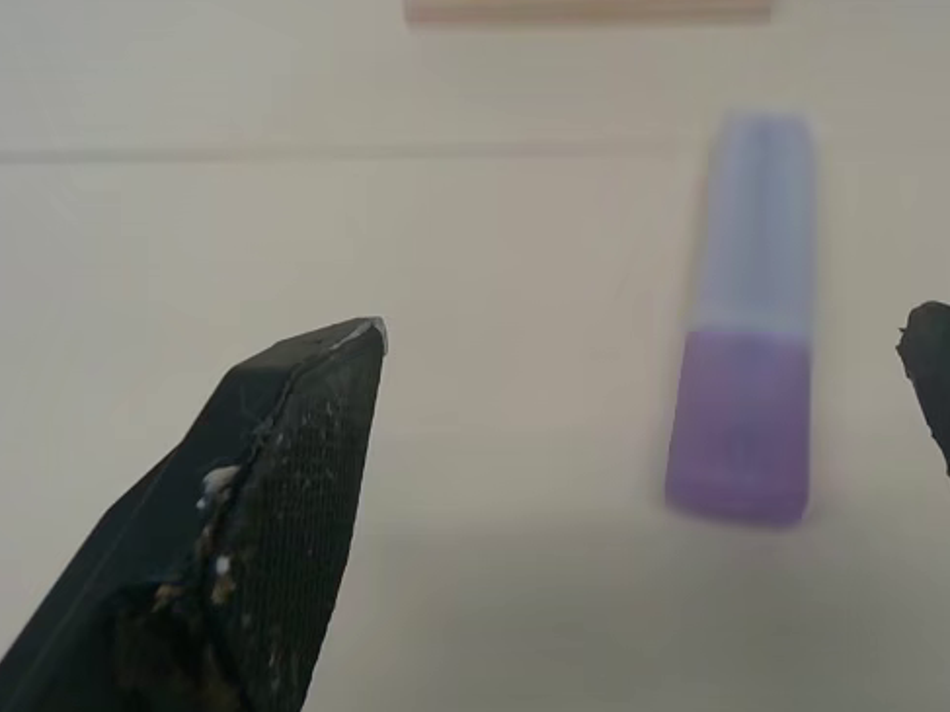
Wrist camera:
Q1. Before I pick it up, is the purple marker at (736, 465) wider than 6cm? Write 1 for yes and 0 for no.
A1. 0

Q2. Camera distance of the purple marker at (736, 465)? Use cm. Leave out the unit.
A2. 14

